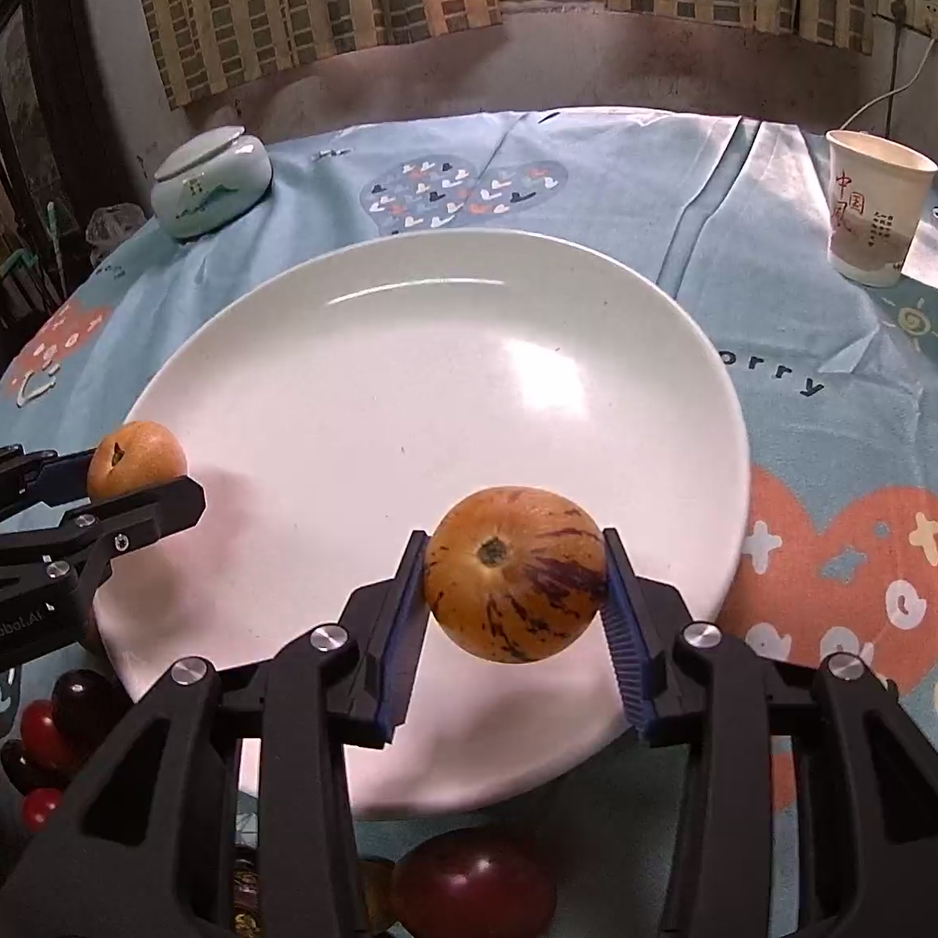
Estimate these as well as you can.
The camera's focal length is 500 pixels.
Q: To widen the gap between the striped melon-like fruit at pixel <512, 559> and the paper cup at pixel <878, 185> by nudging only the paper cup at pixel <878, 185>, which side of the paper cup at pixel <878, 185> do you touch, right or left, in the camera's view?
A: left
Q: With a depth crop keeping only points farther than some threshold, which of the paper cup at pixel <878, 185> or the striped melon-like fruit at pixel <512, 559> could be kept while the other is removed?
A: the paper cup
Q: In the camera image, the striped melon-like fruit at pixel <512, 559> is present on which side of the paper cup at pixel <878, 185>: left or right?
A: left
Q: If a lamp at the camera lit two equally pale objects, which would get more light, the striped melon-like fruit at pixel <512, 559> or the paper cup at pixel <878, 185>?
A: the striped melon-like fruit
